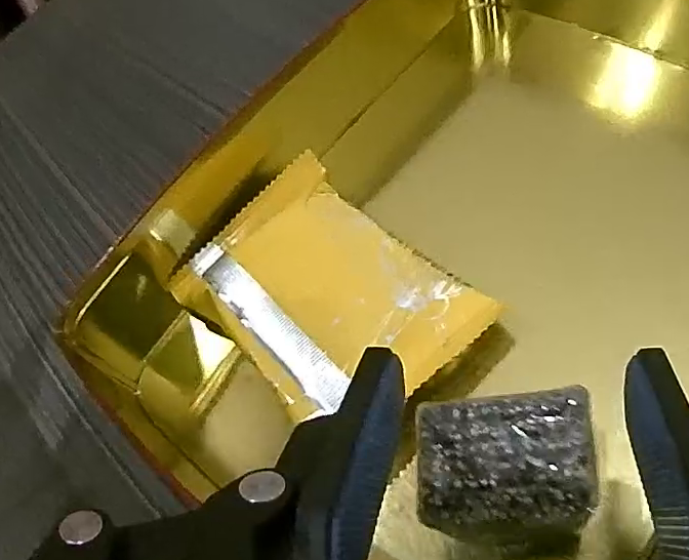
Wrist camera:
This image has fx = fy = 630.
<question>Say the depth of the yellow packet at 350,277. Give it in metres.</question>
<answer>0.198 m.</answer>
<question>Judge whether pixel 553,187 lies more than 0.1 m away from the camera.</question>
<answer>Yes.</answer>
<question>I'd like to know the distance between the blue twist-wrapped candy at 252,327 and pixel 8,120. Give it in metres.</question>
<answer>No blue twist-wrapped candy in view.</answer>
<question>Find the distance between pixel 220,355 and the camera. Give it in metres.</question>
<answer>0.219 m.</answer>
